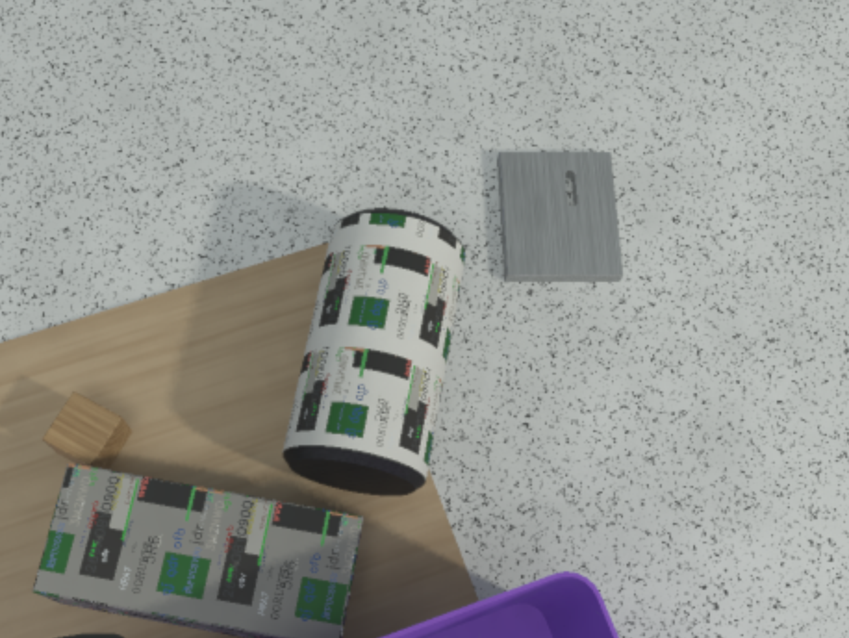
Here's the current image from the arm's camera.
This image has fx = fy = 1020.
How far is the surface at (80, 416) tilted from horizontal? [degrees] 0
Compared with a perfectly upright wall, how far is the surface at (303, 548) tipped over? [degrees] 90
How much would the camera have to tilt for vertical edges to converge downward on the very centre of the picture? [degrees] 22
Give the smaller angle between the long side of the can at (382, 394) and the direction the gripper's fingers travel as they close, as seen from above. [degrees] 79
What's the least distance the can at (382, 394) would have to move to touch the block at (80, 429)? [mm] 77
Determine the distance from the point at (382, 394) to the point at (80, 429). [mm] 143
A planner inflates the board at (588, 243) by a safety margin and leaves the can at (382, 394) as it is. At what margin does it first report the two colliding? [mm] 31
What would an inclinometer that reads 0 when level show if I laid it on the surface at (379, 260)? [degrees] 11
